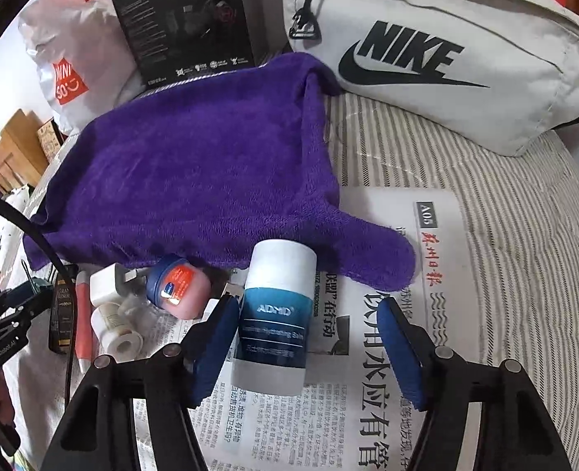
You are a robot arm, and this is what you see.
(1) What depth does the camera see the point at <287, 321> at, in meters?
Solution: 0.109 meters or so.
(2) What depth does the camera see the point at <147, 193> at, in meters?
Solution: 0.204 meters or so.
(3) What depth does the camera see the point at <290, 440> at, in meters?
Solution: 0.102 meters or so.
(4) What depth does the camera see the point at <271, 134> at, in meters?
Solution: 0.215 meters or so.
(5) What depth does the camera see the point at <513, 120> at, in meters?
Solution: 0.144 meters or so.
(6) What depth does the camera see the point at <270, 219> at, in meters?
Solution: 0.130 meters or so.
